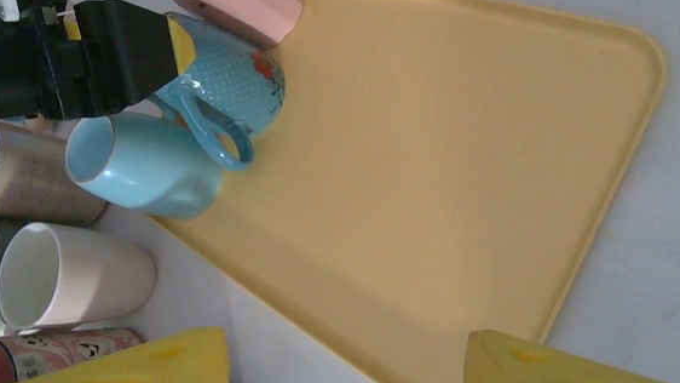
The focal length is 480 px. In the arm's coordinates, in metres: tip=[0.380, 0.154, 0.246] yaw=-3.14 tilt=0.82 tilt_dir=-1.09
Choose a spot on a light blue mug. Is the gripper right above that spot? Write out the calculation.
Light blue mug: pixel (137, 167)
Where the gripper would land: (510, 316)
Error right in the image: about -0.245 m
Error up in the image: about 0.102 m
Image right, in the arm's axes = (cos(yaw), sin(yaw)) = (cos(-3.14), sin(-3.14)) = (-1.000, -0.002)
Image up, in the arm's axes = (-sin(yaw), cos(yaw)) = (0.002, -1.000)
Move = error right * image right + error up * image up = -0.245 * (-1.000, -0.002) + 0.102 * (0.002, -1.000) = (0.245, -0.102) m
Target = tip + move = (0.380, 0.154) + (0.245, -0.102) = (0.625, 0.052) m
Length of the move = sqrt(0.245^2 + (-0.102)^2) = 0.265 m
Lined up (within 0.02 m)? 0.265 >= 0.02, so no
